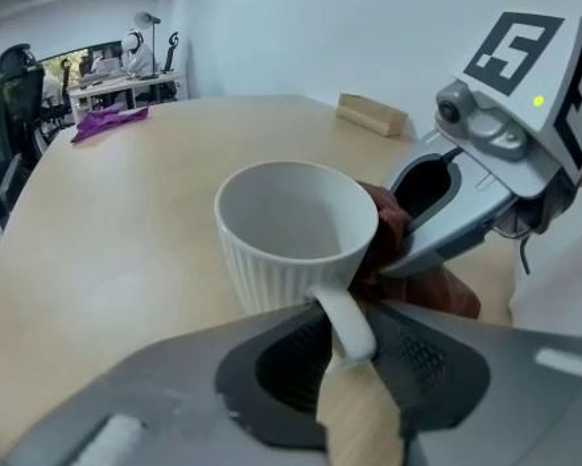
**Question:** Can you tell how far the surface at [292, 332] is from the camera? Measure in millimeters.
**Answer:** 80

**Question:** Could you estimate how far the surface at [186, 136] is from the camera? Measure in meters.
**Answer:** 0.389

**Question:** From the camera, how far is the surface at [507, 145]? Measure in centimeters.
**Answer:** 5.3

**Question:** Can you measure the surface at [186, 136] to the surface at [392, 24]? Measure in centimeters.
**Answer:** 81.6

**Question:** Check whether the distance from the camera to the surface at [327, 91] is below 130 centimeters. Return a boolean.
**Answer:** True

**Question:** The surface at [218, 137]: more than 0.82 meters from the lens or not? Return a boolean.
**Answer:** False

